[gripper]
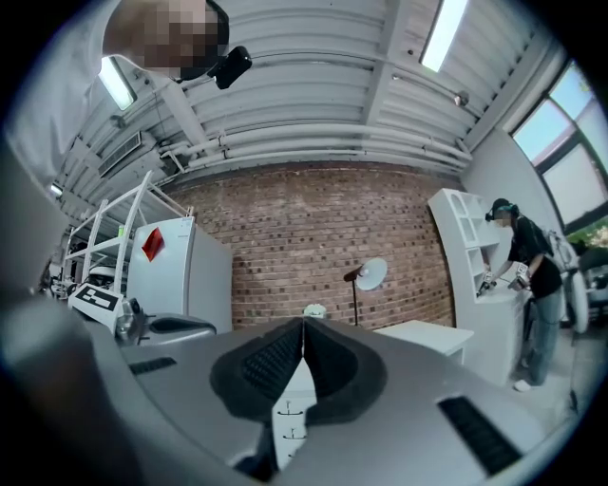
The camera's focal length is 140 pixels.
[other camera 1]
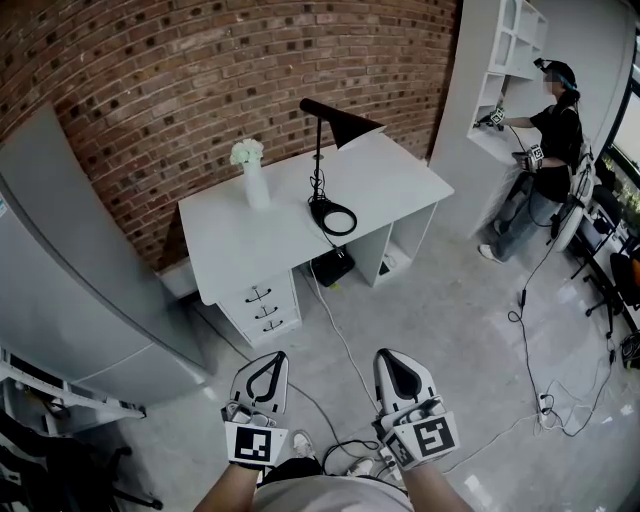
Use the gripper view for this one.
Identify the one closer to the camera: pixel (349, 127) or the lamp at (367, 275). Closer: the lamp at (367, 275)
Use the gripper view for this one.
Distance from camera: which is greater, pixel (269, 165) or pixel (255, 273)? Pixel (269, 165) is more distant.
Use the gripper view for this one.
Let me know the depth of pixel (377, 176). Roughly 149.0 cm.
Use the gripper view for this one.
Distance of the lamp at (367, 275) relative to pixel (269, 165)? ~157.3 cm
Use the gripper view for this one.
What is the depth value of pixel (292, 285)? Pixel (292, 285) sits about 111.9 cm away.
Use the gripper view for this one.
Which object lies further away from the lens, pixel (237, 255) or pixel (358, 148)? pixel (358, 148)
